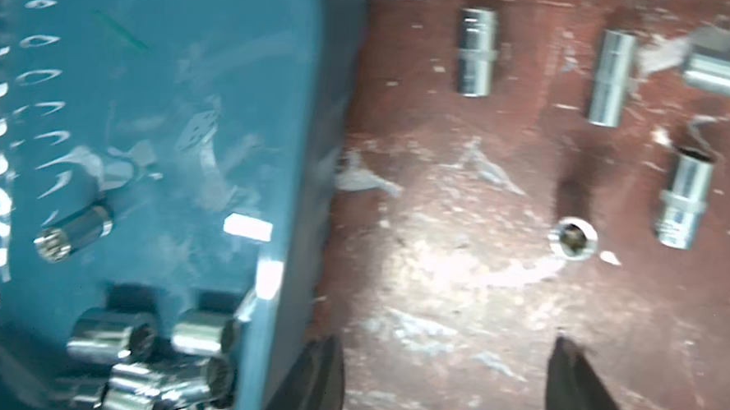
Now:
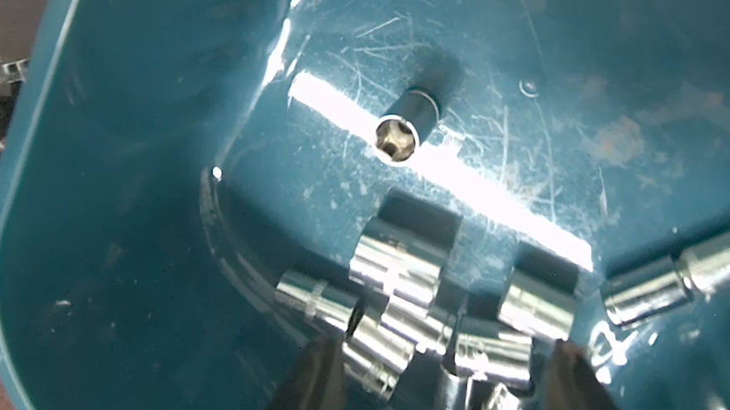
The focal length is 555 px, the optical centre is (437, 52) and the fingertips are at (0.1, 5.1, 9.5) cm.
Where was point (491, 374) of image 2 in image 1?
[184, 396]
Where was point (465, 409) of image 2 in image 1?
out of view
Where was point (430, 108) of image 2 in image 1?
[102, 214]
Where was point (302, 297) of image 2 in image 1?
[68, 391]
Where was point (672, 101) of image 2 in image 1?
[231, 150]
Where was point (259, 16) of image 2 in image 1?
out of view
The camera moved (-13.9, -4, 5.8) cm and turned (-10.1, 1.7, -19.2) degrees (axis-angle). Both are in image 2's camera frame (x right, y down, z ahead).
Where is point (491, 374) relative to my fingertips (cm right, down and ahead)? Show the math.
In image 1: (184, 396)
Lens distortion: small
With the camera's turn undone = (184, 396) rotated by (10.1, -1.7, 19.2) degrees = (105, 183)
Shift in x = 105 - 491 = -386 px
Pixels from centre = 105 - 437 = -332 px
Depth = (focal length * move right - pixels from centre * move ahead) / shift = (555 * (-13.9) - (-332) * 5.8) / (-386) = (-7714.5 - (-1925.6)) / (-386) = -5788.9 / (-386) = 15.0 cm
Right of the camera: about 1.5 cm
Down from the camera: about 8.1 cm
From the fingertips = (right, down, depth) - fingertips = (1.5, 8.1, 15.0) - (0.1, 5.1, 9.5) = (1.4, 3.0, 5.5) cm
Between the fingers? no
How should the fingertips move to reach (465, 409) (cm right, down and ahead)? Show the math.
In image 1: out of view, so can't triangulate
Estimated depth: about 16.5 cm
Right of the camera: about 0.9 cm
Down from the camera: about 9.9 cm
From the fingertips = (right, down, depth) - fingertips = (0.9, 9.9, 16.5) - (0.1, 5.1, 9.5) = (0.8, 4.8, 7.0) cm
Between the fingers? no
